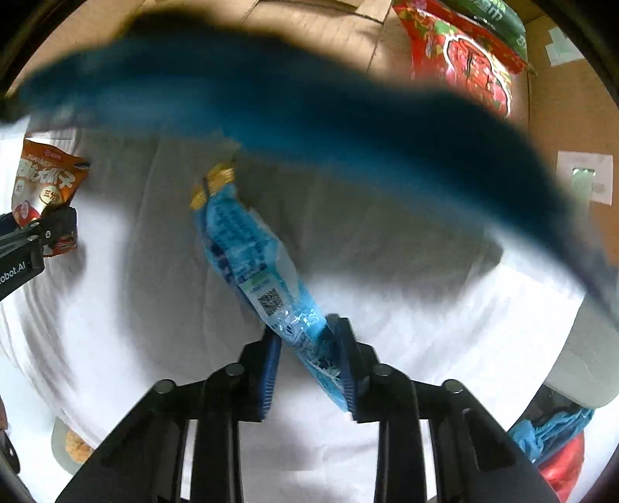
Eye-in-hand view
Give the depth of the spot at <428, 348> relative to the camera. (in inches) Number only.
5.3

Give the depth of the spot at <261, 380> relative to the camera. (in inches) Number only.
2.9

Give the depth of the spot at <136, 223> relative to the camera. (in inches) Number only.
4.5

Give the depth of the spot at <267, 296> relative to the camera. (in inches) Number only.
3.8

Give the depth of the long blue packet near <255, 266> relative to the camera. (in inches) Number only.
3.8

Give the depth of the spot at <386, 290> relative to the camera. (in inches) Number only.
5.0

